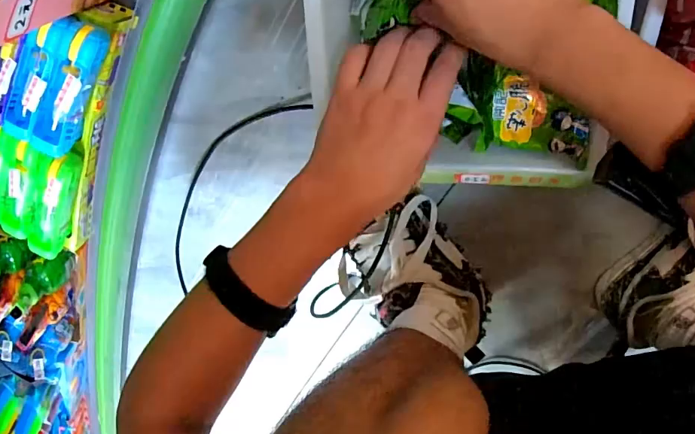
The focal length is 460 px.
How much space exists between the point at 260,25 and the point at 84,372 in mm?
459

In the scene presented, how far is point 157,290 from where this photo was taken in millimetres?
645

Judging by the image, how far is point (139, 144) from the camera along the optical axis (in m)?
0.354

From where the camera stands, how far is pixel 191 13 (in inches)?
11.60

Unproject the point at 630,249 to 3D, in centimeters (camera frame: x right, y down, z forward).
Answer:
(35.1, 3.3, 50.0)

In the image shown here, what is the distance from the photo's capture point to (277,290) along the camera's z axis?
33.5 cm

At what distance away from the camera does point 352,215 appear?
337 millimetres

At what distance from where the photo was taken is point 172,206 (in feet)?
1.874

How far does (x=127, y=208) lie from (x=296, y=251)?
0.183 meters

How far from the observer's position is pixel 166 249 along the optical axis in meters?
0.610

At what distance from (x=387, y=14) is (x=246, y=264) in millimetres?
214

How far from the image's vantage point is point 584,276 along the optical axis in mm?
538

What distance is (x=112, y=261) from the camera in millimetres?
424

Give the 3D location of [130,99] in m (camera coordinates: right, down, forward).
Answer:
(-0.167, -0.091, 0.316)

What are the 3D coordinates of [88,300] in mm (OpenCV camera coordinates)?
(-276, 75, 426)
